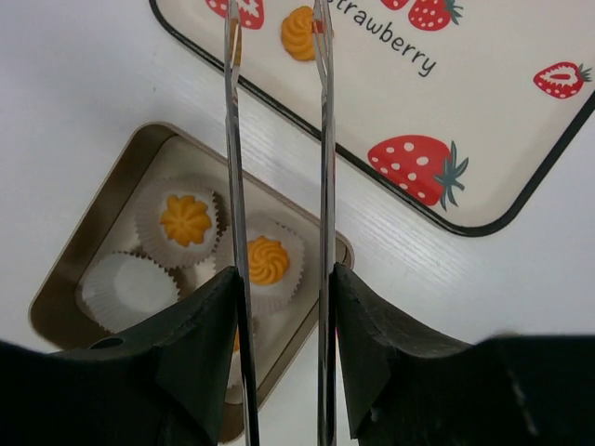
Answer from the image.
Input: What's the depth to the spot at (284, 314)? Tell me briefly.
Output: The spot at (284, 314) appears at a camera distance of 0.319 m.
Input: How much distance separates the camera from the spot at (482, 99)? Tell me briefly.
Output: Along the camera's viewing axis, the spot at (482, 99) is 0.304 m out.
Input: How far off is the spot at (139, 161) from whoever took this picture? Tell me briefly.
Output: From the lens, the spot at (139, 161) is about 0.289 m away.
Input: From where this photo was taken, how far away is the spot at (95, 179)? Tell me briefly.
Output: The camera sees the spot at (95, 179) at a depth of 0.312 m.
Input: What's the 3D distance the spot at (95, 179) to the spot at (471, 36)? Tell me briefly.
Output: Between the spot at (95, 179) and the spot at (471, 36), the distance is 0.338 m.
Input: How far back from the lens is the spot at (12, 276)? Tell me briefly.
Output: Measured from the camera, the spot at (12, 276) is 0.318 m away.
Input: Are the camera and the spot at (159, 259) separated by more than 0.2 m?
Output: yes
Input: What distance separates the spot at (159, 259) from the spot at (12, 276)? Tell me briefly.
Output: Straight-line distance, the spot at (159, 259) to the spot at (12, 276): 0.142 m.
